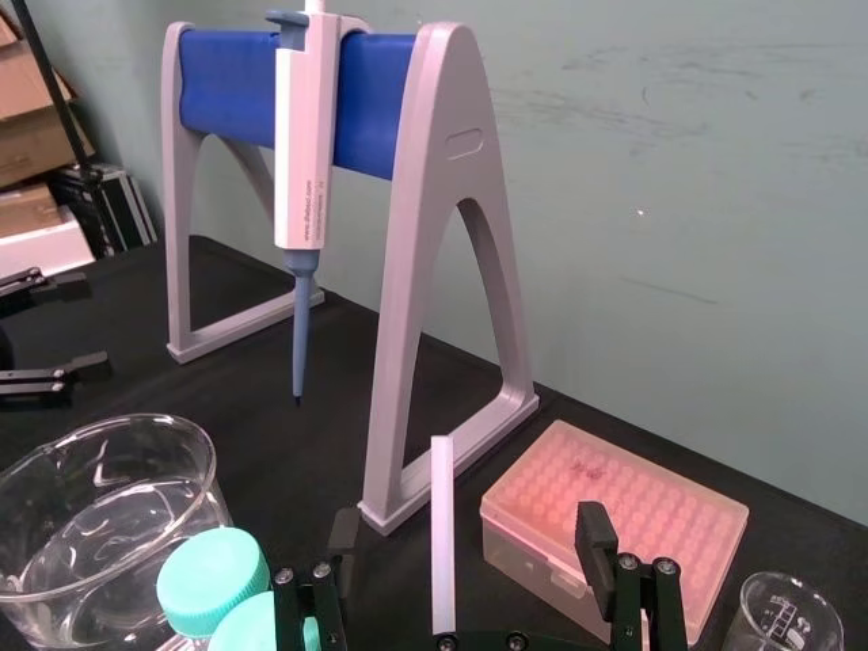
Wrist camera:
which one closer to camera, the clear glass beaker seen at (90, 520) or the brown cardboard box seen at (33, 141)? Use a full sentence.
In the depth comparison of the clear glass beaker seen at (90, 520) and the brown cardboard box seen at (33, 141), the closer one is the clear glass beaker.
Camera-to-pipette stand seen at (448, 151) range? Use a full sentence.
The camera sees the pipette stand seen at (448, 151) at a depth of 25.6 cm.
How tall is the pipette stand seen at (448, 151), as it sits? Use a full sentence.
The pipette stand seen at (448, 151) rises 26.7 cm from the table.
